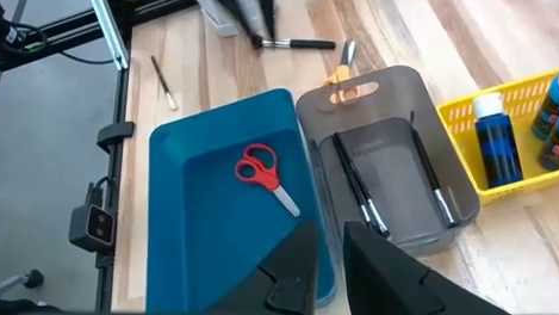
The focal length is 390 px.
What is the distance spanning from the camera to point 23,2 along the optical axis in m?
2.870

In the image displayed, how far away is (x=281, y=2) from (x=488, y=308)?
0.675 m

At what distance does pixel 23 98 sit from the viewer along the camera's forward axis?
2.275 meters

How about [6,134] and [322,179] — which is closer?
[322,179]

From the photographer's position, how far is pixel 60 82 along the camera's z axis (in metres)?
2.259

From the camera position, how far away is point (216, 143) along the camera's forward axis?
1.744ft

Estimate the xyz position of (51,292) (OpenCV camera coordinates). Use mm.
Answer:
(-884, 528, 1514)

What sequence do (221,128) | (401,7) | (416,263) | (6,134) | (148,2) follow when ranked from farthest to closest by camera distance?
(6,134) → (148,2) → (401,7) → (221,128) → (416,263)

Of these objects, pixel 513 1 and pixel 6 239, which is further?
pixel 6 239

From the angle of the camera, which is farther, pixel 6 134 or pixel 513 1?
pixel 6 134

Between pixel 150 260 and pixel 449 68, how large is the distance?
434 mm

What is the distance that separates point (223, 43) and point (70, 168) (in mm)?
1517

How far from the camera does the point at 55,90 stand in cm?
222.7

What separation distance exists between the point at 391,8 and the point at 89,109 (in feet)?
6.102

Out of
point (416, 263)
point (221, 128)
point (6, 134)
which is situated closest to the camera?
point (416, 263)

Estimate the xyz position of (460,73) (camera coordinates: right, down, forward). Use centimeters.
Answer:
(23.5, -10.9, 49.4)

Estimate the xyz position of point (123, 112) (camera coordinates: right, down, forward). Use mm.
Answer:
(-248, -71, 629)

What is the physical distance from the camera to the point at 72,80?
87.86 inches

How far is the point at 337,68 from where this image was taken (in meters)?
0.554

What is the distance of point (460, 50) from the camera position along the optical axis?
1.683ft

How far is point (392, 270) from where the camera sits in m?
0.072

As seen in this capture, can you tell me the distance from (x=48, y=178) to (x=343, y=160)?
5.991 ft

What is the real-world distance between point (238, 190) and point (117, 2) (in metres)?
0.454
